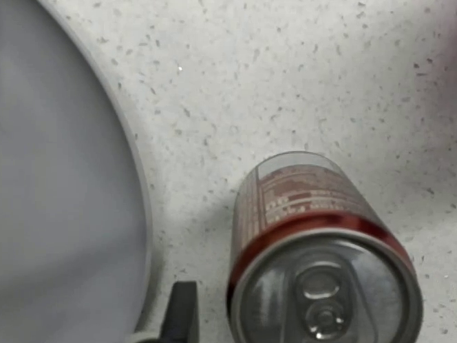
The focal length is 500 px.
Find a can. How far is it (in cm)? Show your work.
Position in the image: (323, 288)
Edges: (230, 266), (417, 282)
Size in the image = sqrt((417 - 230)^2 + (282 - 266)^2) = 188 px
Real size: about 5.2 cm
Distance = focal length * real size / size in the image = 500 * 5.2 / 188 = 13.8 cm
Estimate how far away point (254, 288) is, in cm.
13.9
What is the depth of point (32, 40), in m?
0.206
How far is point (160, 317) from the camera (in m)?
0.260
